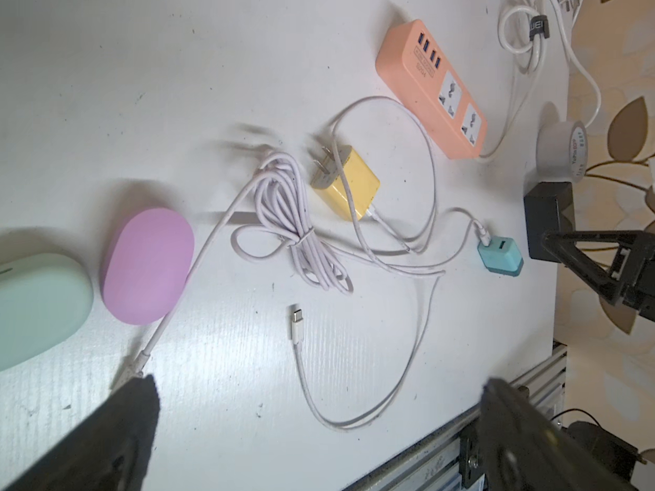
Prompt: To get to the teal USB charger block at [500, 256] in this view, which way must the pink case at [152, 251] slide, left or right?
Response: right

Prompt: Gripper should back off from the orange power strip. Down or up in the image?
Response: down

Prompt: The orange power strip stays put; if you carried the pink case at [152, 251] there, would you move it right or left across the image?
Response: right

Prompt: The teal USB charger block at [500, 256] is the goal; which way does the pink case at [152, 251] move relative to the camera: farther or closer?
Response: farther

